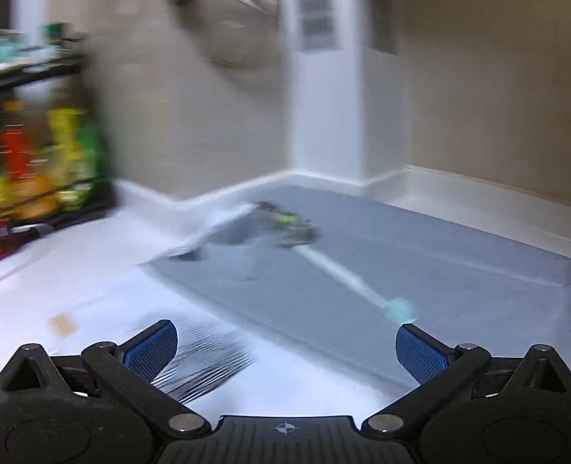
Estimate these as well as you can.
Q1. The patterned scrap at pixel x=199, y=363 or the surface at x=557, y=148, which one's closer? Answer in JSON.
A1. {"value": "patterned scrap at pixel x=199, y=363"}

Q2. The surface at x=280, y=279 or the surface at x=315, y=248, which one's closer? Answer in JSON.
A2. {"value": "surface at x=280, y=279"}

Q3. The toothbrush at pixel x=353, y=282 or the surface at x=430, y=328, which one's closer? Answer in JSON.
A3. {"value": "surface at x=430, y=328"}

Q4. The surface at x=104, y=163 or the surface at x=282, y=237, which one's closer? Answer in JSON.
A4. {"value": "surface at x=282, y=237"}

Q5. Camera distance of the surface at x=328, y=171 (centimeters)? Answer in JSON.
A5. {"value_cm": 56.1}

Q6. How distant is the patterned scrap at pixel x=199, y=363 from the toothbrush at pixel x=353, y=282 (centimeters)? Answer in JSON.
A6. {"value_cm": 18.3}

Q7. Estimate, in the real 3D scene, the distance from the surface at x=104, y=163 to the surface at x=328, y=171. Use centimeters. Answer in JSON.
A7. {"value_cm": 46.3}

